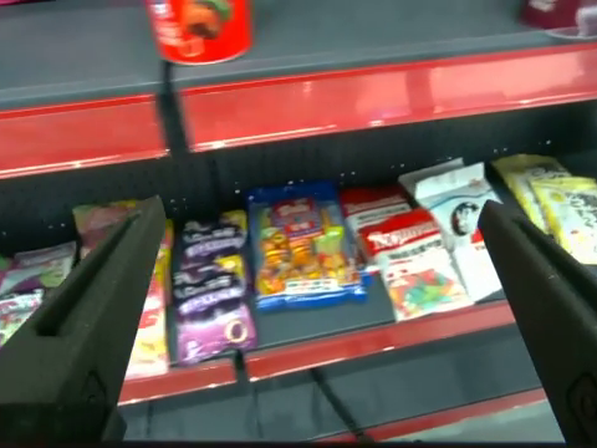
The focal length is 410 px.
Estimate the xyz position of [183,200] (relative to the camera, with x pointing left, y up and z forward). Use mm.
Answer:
(207, 41, 725)

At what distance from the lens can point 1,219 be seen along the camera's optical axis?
66.6cm

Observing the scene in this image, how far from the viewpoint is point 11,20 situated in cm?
33.7

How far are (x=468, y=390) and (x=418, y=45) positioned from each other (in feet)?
2.927

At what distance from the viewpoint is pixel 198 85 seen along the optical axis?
0.249 metres

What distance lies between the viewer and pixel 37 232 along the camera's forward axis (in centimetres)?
70.2

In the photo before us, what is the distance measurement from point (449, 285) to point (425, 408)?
0.434 metres

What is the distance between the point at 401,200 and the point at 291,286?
0.274 m

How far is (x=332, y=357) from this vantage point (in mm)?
609

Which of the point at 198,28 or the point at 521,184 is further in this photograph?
the point at 521,184

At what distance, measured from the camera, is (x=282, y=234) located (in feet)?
2.177

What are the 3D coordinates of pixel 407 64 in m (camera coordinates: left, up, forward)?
(-0.072, 0.106, 0.270)

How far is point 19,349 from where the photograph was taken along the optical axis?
73 mm

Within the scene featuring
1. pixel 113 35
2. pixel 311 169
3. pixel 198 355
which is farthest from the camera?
pixel 311 169

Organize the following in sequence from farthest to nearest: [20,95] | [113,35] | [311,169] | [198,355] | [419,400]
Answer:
[419,400]
[311,169]
[198,355]
[113,35]
[20,95]

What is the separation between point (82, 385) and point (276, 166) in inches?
25.83

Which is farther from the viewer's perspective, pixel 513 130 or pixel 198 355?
pixel 513 130

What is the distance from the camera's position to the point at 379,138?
73.0 centimetres

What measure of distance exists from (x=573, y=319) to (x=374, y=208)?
0.645m

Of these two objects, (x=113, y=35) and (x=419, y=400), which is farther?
(x=419, y=400)

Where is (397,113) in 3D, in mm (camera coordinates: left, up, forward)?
(-68, 76, 280)

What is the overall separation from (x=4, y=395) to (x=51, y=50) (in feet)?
0.970

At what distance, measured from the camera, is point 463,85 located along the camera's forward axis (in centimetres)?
28.0
